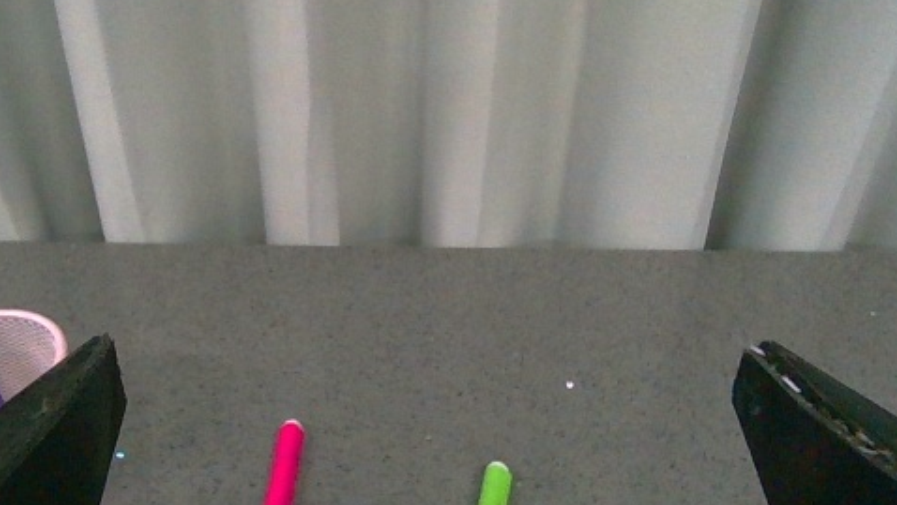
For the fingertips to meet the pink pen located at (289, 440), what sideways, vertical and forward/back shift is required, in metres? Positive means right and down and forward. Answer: (-0.047, 0.280, 0.236)
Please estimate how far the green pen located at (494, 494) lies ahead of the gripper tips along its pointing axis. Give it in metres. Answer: 0.196
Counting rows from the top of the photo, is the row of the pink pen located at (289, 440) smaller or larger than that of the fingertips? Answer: larger
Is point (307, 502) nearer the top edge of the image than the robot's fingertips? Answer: no
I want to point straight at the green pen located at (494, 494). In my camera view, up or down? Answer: down
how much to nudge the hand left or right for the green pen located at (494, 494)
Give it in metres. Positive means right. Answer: 0.068
